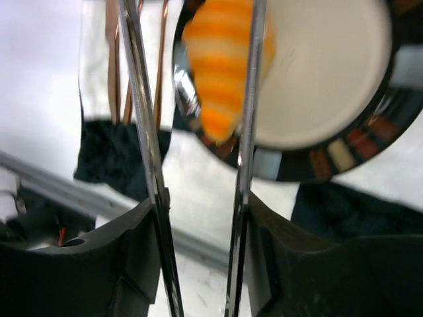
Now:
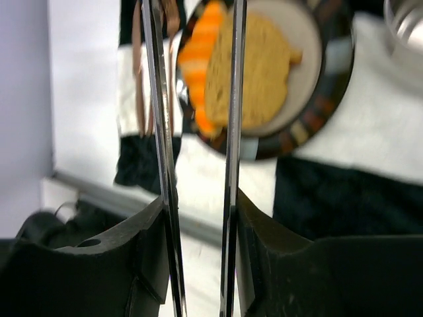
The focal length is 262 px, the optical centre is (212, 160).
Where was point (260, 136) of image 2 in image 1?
[284, 150]
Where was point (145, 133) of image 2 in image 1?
[120, 119]
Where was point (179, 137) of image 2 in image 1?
[168, 131]
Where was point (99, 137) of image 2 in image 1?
[52, 113]
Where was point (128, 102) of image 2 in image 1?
[97, 75]
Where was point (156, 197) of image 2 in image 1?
[130, 198]
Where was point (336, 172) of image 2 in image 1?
[373, 204]
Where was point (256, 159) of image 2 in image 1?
[276, 179]
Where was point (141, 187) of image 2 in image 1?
[111, 187]
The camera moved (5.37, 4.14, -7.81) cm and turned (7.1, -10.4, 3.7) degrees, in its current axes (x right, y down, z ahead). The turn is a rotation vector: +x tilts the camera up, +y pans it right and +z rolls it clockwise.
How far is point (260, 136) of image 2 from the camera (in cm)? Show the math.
Same point in image 1: (284, 150)
Lens distortion: small
Without the rotation = (284, 150) rotated by (-7.1, 10.4, -3.7) degrees = (339, 176)
Disparity in x = 339 - 260 = 79 px
Pixels from centre = 339 - 212 = 127 px
Depth = (focal length * move right - pixels from centre * move ahead) / disparity = (262 * 5.37 - 127 * (-7.81)) / 79 = (1406.94 - (-991.87)) / 79 = 2398.81 / 79 = 30.4 cm
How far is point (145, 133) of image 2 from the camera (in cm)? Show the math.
Same point in image 1: (120, 119)
Lens distortion: small
Without the rotation = (120, 119) rotated by (-7.1, 10.4, -3.7) degrees = (170, 157)
Disparity in x = 170 - 145 = 25 px
Pixels from centre = 170 - 212 = -42 px
Depth = (focal length * move right - pixels from centre * move ahead) / disparity = (262 * 5.37 - (-42) * (-7.81)) / 25 = (1406.94 - 328.02) / 25 = 1078.92 / 25 = 43.2 cm
